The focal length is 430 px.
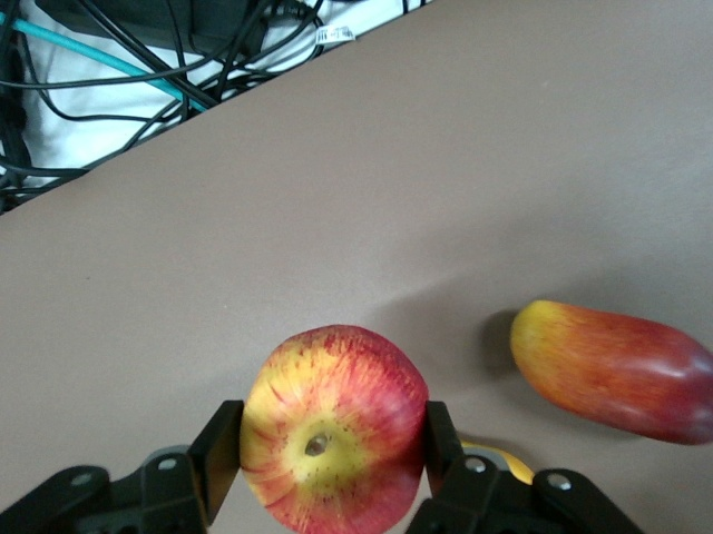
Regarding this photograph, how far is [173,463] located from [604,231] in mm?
281

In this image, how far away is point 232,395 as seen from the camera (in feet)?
1.051

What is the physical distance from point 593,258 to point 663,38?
0.152m

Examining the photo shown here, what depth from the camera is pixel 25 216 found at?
0.357m

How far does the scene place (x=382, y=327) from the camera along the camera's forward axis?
0.998ft

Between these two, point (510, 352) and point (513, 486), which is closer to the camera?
point (513, 486)

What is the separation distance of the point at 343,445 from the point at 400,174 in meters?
0.214

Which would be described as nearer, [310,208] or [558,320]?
[558,320]

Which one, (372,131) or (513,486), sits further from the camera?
(372,131)

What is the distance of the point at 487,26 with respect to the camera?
0.991 feet

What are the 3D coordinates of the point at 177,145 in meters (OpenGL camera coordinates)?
(-0.143, 0.100, -0.338)

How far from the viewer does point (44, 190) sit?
1.170ft

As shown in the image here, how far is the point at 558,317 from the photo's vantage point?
0.806 ft

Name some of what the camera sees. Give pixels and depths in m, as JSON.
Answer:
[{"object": "apple", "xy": [335, 427], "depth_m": 0.136}]

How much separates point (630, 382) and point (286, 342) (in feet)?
0.602

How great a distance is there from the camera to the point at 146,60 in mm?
330

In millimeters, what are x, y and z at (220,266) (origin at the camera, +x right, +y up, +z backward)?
(-106, 4, -327)

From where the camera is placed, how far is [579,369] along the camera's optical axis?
232 mm
